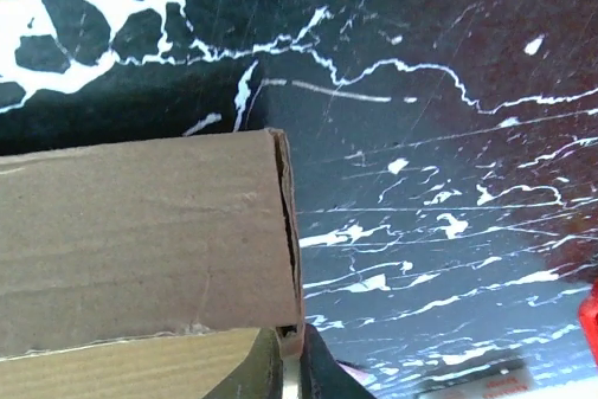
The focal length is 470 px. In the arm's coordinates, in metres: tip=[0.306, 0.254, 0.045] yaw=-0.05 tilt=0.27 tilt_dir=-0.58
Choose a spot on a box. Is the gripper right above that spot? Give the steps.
Box: pixel (98, 277)
Going straight down, the gripper lands at: (267, 236)
Offset right in the image ≈ -0.041 m
Offset up in the image ≈ 0.058 m, after correcting for the viewing angle (in raw pixels, the point is below the landing spot)
Image right, in the arm's axes = (cos(yaw), sin(yaw)) = (cos(-0.05), sin(-0.05)) = (0.999, -0.050)
Image up, in the arm's axes = (-sin(yaw), cos(yaw)) = (0.050, 0.999)
Move = offset right · image right + offset up · image up = -0.041 · (0.999, -0.050) + 0.058 · (0.050, 0.999) = (-0.038, 0.060) m
Goal = tip + move = (0.306, 0.254) + (-0.038, 0.060) = (0.268, 0.314) m
Length of the move = √((-0.038)² + 0.060²) = 0.071 m
Lined up (within 0.02 m)? 0.071 ≥ 0.02, so no
